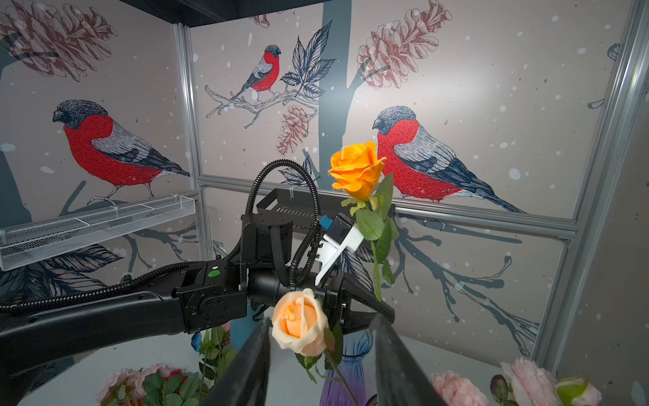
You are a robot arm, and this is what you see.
Q: To get the blue-purple vase farther from the gripper, should someone slide it right or left in the camera image?
A: right
Q: If a background remover erased everything farther away than the nearer of the blue-purple vase and the peach rose located at 301,323, would the blue-purple vase be erased?
A: yes
